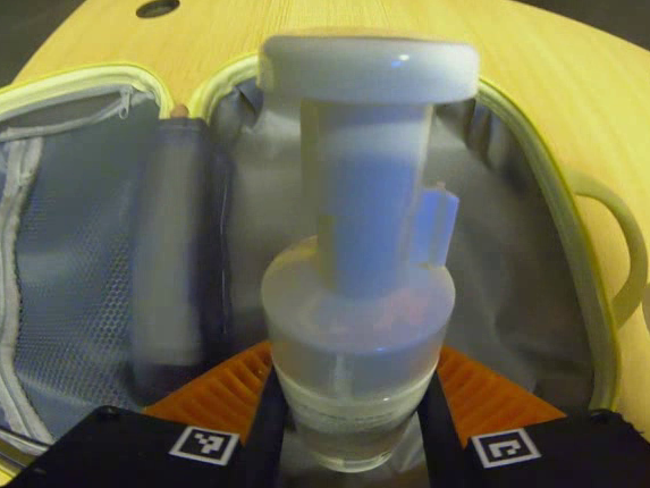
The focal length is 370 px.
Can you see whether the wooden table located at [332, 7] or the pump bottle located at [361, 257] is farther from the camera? the wooden table
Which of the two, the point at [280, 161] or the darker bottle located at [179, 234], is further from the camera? the point at [280, 161]
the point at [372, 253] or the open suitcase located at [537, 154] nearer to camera the point at [372, 253]
